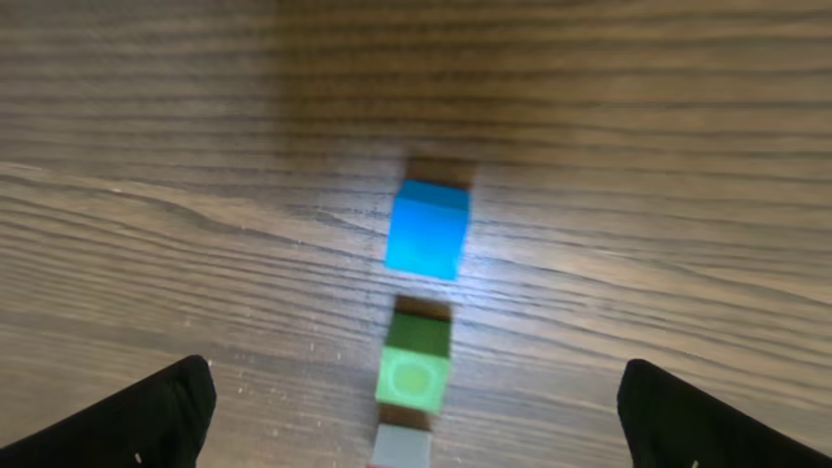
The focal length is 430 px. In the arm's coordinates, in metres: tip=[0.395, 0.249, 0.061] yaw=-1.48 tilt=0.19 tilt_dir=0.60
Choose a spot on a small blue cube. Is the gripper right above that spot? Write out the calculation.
Small blue cube: at (429, 220)
Spot straight below the gripper: (431, 278)
Error right in the picture ≈ -0.001 m
Error up in the picture ≈ 0.020 m
Picture right, in the arm's axes = (cos(yaw), sin(yaw)) = (cos(-1.48), sin(-1.48)) = (0.091, -0.996)
Picture up, in the arm's axes = (-sin(yaw), cos(yaw)) = (0.996, 0.091)
Move = error right · picture right + error up · picture up = -0.001 · (0.091, -0.996) + 0.020 · (0.996, 0.091) = (0.020, 0.003) m
Target = tip + move = (0.395, 0.249) + (0.020, 0.003) = (0.415, 0.252) m
Length of the move = √(0.020² + 0.003²) = 0.02022 m
Lined up (within 0.02 m)? 0.02022 ≥ 0.02, so no
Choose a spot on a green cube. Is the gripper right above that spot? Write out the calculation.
Green cube: at (414, 371)
Spot straight below the gripper: (431, 278)
Error right in the picture ≈ -0.006 m
Error up in the picture ≈ -0.040 m
Picture right, in the arm's axes = (cos(yaw), sin(yaw)) = (cos(-1.48), sin(-1.48)) = (0.091, -0.996)
Picture up, in the arm's axes = (-sin(yaw), cos(yaw)) = (0.996, 0.091)
Move = error right · picture right + error up · picture up = -0.006 · (0.091, -0.996) + (-0.040) · (0.996, 0.091) = (-0.040, 0.002) m
Target = tip + move = (0.395, 0.249) + (-0.040, 0.002) = (0.355, 0.251) m
Length of the move = √((-0.040)² + 0.002²) = 0.040 m
Lined up (within 0.02 m)? 0.040 ≥ 0.02, so no
